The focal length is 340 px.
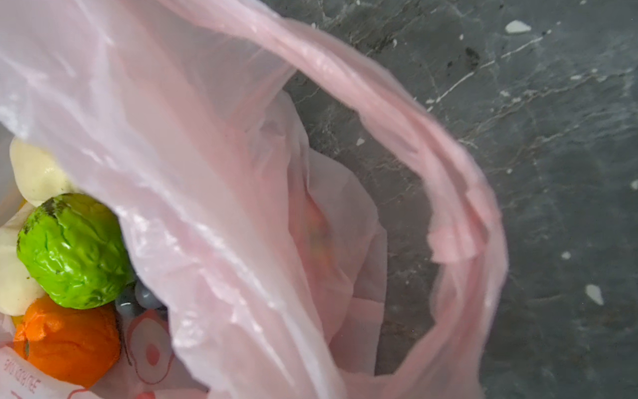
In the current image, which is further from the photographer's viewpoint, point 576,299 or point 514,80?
point 514,80

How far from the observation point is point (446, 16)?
173 mm

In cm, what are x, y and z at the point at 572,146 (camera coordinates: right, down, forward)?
(9.6, -1.8, 13.7)

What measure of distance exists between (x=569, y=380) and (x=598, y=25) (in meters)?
0.126

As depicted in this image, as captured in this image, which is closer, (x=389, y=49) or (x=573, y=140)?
(x=573, y=140)

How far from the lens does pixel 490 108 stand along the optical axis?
0.505 feet

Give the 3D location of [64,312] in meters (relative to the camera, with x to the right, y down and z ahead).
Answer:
(-0.168, 0.070, 0.204)

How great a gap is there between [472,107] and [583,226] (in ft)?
0.205

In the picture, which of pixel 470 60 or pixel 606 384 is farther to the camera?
pixel 470 60

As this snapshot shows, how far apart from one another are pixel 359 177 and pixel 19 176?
0.232 metres

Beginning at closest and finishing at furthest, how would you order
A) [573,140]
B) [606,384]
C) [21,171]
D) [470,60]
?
[606,384] < [573,140] < [470,60] < [21,171]

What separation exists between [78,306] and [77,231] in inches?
1.84

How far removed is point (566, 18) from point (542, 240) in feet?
0.278

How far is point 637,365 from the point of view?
11.4 centimetres

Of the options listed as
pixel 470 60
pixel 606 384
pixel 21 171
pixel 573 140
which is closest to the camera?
pixel 606 384

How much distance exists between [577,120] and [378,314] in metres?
0.107

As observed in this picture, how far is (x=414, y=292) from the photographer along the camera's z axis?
150 millimetres

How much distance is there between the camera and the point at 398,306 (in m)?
0.151

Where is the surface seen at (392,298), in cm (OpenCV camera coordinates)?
(3.3, 4.4, 15.3)

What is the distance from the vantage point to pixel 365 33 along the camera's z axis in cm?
19.1

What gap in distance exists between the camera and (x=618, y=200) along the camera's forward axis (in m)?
0.127

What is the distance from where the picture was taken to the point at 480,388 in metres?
0.131

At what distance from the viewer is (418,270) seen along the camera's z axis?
0.151 m
